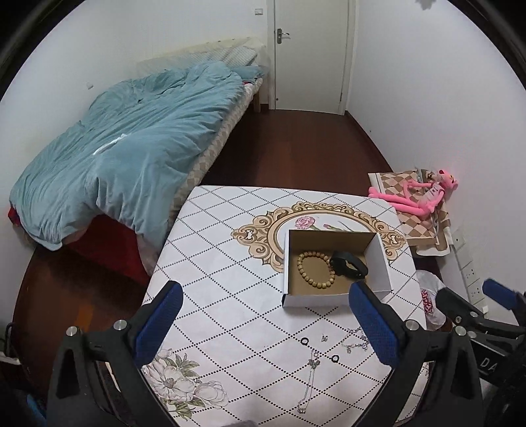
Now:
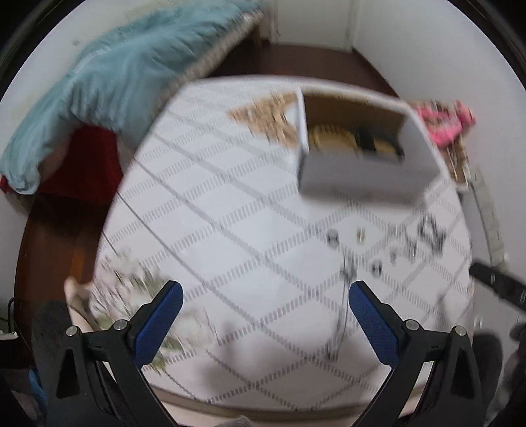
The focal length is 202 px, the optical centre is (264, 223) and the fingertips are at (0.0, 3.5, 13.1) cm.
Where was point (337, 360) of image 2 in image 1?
[305, 414]
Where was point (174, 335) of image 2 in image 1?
[198, 396]
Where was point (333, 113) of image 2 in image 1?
[313, 242]
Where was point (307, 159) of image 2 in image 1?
[287, 296]
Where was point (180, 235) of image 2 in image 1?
[199, 333]
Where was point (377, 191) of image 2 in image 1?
[342, 305]
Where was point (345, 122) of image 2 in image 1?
[323, 248]
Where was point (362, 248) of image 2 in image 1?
[325, 348]
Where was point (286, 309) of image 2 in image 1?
[272, 384]
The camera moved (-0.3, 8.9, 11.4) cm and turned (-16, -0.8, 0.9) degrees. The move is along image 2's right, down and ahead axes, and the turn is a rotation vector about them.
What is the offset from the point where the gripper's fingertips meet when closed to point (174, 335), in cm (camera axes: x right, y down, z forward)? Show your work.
In image 1: (198, 396)
Lens distortion: too large to triangulate
Depth ≈ 17.4 cm
Right of the camera ≈ -9.5 cm
Down from the camera ≈ 11.9 cm
Offset = (right, down, depth) - fingertips = (-9.5, 11.9, 17.4) - (0.0, 3.5, 13.1) = (-9.5, 8.4, 4.3) cm
Is that point where the fingertips would close? no
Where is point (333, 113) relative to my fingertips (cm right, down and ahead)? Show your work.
In image 1: (313, 242)
Lens distortion: too large to triangulate
Depth ≈ 24.9 cm
Right of the camera ≈ 10.0 cm
Down from the camera ≈ -16.0 cm
Offset = (right, down, depth) - fingertips = (10.0, -16.0, 24.9) - (0.0, 3.5, 13.1) = (10.0, -19.5, 11.8) cm
Is that point where the fingertips would close? no
